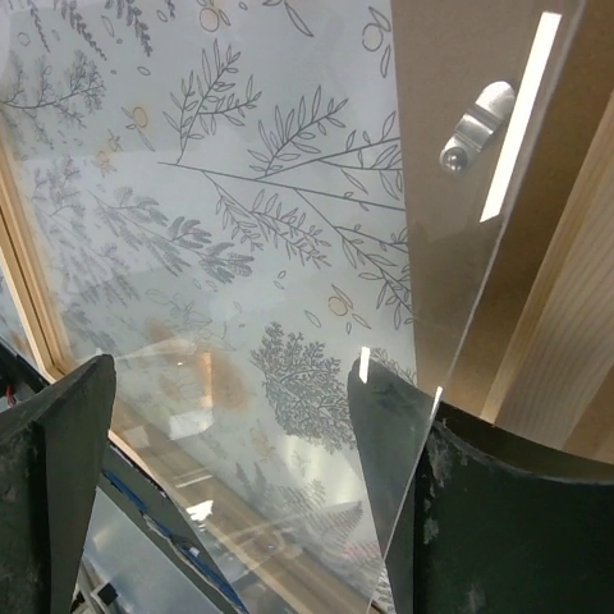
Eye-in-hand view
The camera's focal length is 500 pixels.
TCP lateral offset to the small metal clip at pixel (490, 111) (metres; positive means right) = +0.058
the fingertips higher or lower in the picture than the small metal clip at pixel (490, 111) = lower
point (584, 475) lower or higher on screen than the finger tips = lower
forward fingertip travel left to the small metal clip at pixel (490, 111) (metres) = 0.021
